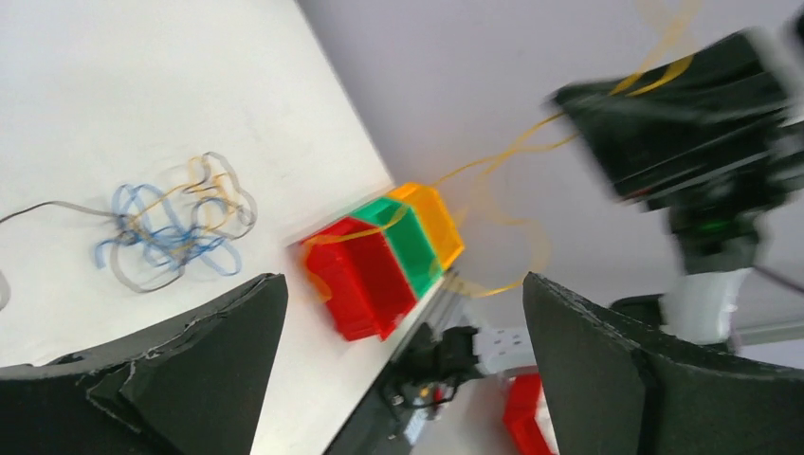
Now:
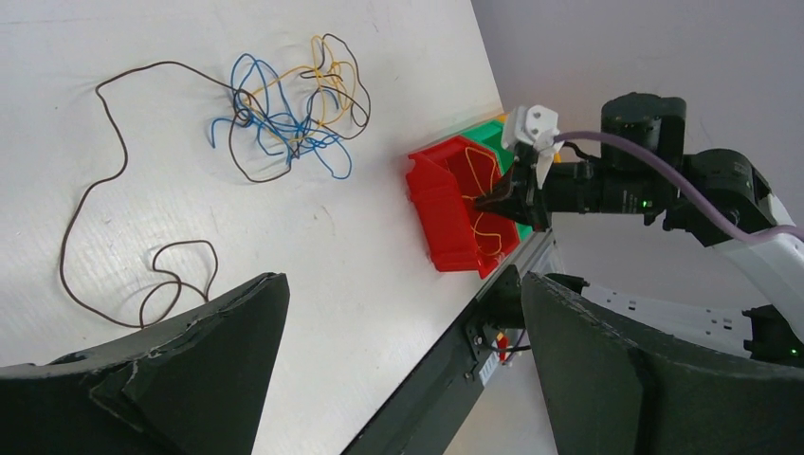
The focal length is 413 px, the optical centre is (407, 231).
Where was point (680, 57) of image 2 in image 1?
[522, 124]
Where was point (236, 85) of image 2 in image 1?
[119, 211]
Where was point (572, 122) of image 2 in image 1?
[455, 187]
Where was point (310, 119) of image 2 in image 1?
[196, 227]
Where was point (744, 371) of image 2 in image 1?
on the gripper
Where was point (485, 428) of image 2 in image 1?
out of view
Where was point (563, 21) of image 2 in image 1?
[428, 106]
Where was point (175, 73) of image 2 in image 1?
[58, 209]
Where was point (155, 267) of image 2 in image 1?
hidden
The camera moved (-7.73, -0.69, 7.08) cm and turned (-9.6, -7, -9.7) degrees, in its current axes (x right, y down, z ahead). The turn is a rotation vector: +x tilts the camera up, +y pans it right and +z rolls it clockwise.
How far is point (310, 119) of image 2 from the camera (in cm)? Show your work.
Same point in image 1: (196, 227)
Lens distortion: small
With the camera's turn undone = (196, 227) rotated by (9.6, 7, 9.7) degrees = (261, 129)
Parallax in x = 261 - 310 = -49 px
Pixels from centre = 261 - 407 = -146 px
Depth = (focal length * move right - pixels from centre * move ahead) / parallax = (413 * (-7.73) - (-146) * 7.08) / (-49) = (-3192.49 - (-1033.68)) / (-49) = -2158.81 / (-49) = 44.1 cm
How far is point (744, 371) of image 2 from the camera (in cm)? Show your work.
Same point in image 1: it moves with the camera, so can't triangulate
Estimated depth: about 5.9 cm
